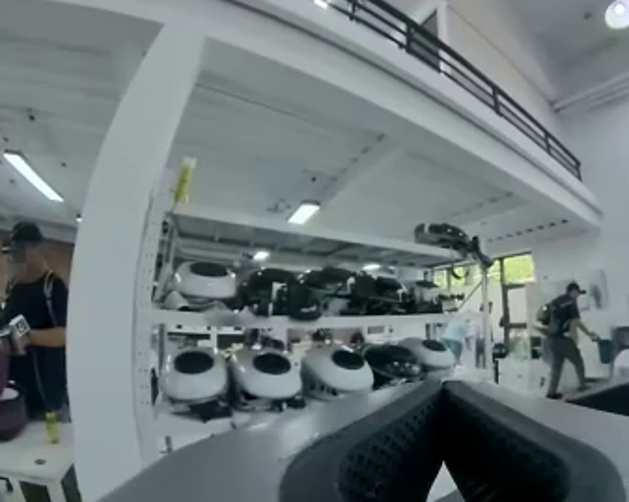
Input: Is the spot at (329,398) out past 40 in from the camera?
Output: yes
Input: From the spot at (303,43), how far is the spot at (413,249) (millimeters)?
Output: approximately 1279 mm
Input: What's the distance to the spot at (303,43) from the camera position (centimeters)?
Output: approximately 134.9 cm
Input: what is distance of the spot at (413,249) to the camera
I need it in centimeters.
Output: approximately 154.6 cm
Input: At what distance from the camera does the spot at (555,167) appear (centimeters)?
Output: approximately 217.2 cm
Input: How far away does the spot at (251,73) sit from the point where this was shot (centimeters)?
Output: approximately 140.8 cm
